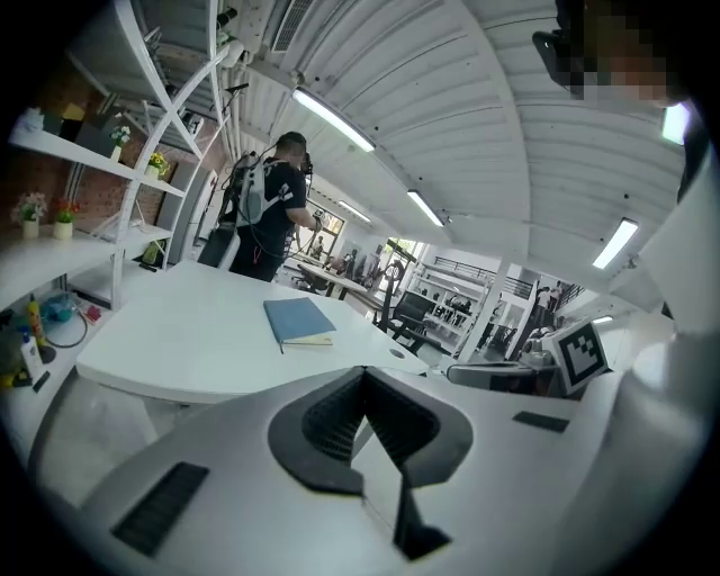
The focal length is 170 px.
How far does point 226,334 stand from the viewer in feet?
0.902

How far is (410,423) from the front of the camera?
68 mm

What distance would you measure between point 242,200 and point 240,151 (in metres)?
4.298

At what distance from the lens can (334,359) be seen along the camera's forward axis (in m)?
0.377

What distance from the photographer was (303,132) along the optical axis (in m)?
2.349

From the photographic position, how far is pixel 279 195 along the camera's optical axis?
0.862m

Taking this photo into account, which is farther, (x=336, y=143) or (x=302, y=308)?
(x=336, y=143)

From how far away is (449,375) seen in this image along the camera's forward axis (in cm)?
19.5

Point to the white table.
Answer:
(180, 336)

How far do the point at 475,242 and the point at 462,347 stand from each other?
2648 mm

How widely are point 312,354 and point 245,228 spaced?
89.1cm

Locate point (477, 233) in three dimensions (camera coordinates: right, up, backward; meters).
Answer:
(2.660, 1.198, -3.385)

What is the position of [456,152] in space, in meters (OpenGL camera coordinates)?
(1.232, 1.744, -1.715)

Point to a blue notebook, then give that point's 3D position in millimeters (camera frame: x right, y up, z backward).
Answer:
(297, 321), at (-170, -95, -428)

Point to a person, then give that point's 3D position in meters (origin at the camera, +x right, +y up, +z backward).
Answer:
(273, 209), at (-0.515, 0.443, -0.880)

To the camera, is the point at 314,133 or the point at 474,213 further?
the point at 474,213

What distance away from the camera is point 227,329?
29.2 centimetres

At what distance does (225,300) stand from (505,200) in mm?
3352

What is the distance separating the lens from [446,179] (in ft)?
7.658

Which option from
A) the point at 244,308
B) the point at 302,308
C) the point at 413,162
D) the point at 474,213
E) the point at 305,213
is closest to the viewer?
the point at 244,308
